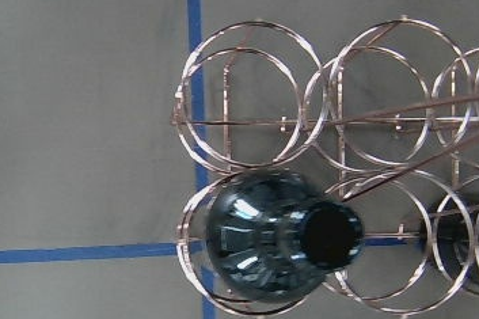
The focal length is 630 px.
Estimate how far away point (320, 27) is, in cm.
47.6
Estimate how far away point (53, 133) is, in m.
0.48
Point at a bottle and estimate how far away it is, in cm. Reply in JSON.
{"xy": [305, 242], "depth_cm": 22.7}
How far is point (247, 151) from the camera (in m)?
0.48
